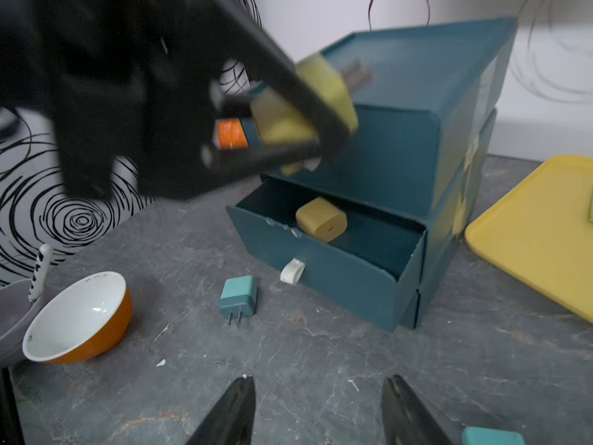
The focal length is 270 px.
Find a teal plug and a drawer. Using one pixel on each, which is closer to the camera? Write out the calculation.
Teal plug: at (238, 294), depth ≈ 34.3 cm
Drawer: at (364, 270), depth ≈ 19.0 cm
Comparison: 19.0 < 34.3
Closer: drawer
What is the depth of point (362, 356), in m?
0.288
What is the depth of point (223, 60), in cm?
7.9
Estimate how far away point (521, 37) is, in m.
0.419
